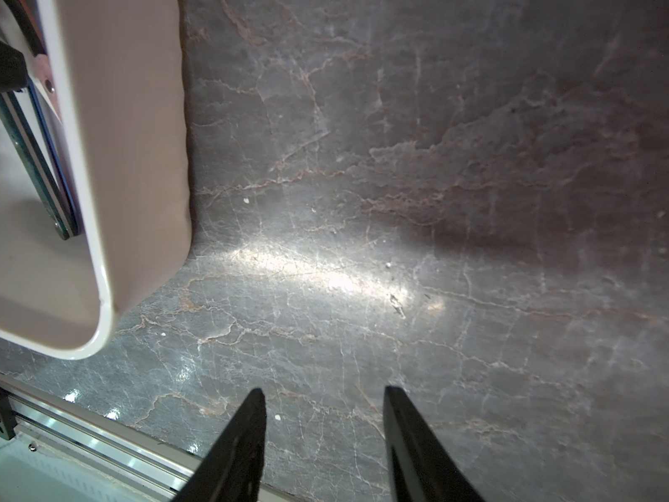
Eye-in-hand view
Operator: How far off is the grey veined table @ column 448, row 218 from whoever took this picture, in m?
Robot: 0.131
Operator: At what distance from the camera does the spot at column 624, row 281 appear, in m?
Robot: 0.123
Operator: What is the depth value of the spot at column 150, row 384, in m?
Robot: 0.230
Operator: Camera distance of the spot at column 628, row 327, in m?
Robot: 0.129
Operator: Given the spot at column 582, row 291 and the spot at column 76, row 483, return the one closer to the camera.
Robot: spot at column 582, row 291
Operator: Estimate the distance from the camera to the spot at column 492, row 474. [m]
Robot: 0.174
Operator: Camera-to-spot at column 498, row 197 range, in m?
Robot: 0.123
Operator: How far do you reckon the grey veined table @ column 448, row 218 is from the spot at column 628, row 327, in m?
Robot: 0.089
